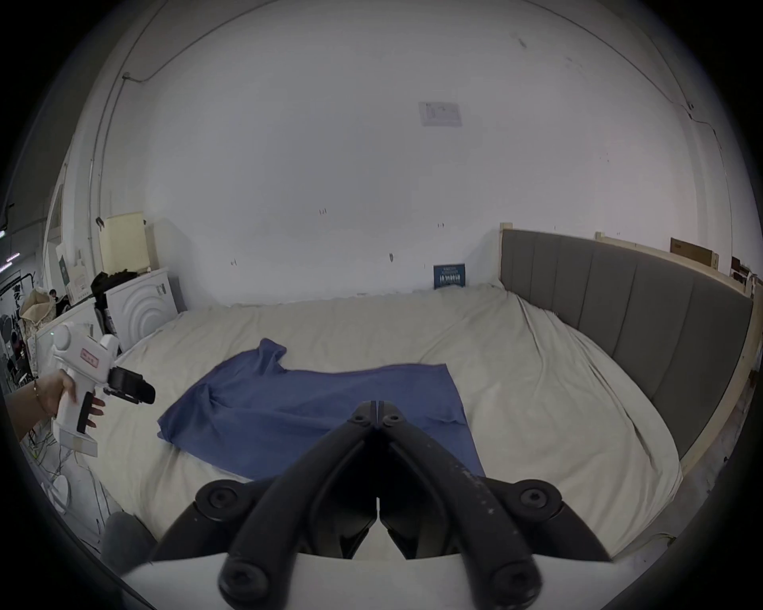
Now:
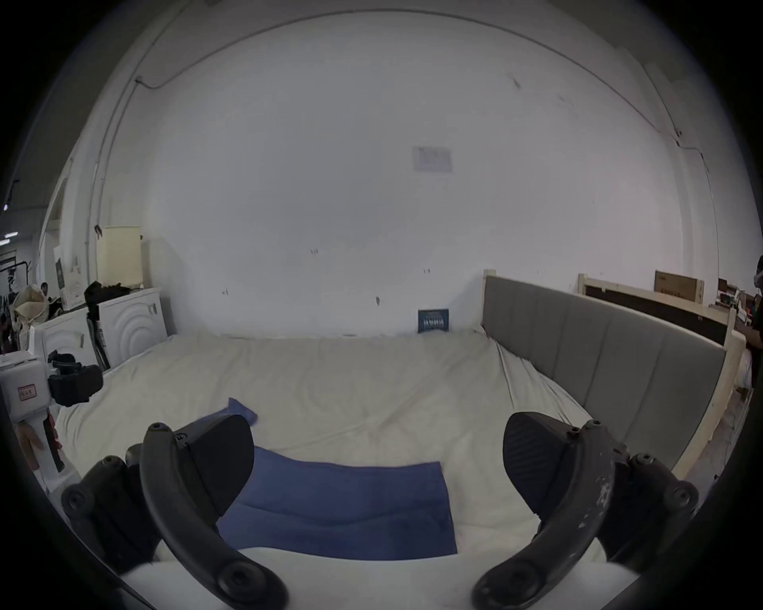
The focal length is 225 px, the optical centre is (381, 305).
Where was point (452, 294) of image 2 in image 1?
[468, 248]
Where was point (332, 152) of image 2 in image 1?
[335, 111]
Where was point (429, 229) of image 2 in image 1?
[441, 183]
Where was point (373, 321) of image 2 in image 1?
[387, 279]
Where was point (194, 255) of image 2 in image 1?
[200, 229]
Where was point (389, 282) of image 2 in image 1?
[402, 237]
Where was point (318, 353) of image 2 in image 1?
[332, 312]
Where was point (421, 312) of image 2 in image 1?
[436, 268]
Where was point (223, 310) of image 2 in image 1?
[233, 280]
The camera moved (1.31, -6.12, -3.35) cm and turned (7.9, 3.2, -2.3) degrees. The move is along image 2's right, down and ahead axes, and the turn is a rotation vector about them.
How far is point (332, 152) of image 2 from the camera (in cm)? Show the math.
Match in image 1: (335, 111)
Lens distortion: too large to triangulate
Depth by eye: about 104.9 cm
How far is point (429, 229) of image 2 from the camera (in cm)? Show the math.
Match in image 1: (441, 183)
Lens distortion: too large to triangulate
Depth by eye: about 115.1 cm
